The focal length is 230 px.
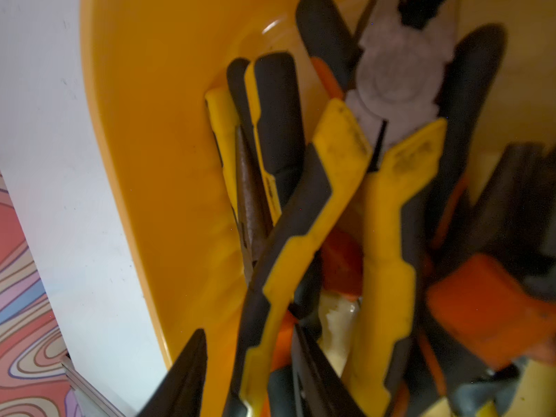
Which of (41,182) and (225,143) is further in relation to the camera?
(41,182)

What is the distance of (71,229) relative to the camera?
259 mm

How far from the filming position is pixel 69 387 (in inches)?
18.19

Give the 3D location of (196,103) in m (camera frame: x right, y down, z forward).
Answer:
(-0.040, -0.047, 0.108)

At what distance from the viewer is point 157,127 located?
9.7 cm

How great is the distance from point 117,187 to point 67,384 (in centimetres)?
64.8

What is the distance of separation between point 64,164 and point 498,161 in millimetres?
323

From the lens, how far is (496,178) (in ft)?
0.231

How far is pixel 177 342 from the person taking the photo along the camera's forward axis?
0.115 meters

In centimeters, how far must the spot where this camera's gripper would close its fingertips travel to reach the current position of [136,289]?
19.9

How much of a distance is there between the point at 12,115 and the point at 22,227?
18.1 cm

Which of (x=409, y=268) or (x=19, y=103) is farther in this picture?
(x=19, y=103)

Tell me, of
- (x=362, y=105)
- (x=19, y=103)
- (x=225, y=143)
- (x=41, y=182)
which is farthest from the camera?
(x=41, y=182)

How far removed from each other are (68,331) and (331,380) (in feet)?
1.676

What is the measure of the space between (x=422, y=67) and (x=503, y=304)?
0.194ft

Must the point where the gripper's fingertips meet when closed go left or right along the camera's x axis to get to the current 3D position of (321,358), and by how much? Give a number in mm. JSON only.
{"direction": "right", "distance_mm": 22}

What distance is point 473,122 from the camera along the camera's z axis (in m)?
0.075

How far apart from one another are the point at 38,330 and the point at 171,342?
1.700ft

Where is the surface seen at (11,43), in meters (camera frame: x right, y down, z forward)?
(-0.262, -0.152, 0.203)

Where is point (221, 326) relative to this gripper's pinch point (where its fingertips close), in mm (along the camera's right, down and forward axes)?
(-25, 15, 42)

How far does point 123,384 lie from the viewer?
1.082ft

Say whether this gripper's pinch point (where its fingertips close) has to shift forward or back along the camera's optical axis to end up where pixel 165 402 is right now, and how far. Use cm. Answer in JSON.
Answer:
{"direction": "back", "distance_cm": 3.7}

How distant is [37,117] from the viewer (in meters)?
0.221

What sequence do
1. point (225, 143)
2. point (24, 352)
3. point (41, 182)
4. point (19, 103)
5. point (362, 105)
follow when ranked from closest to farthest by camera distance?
point (362, 105) → point (225, 143) → point (19, 103) → point (41, 182) → point (24, 352)

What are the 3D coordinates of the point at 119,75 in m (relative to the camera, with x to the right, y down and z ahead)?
(-0.057, -0.044, 0.078)

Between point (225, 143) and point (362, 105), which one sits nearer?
point (362, 105)

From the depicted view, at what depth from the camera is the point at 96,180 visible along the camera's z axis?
0.675 ft
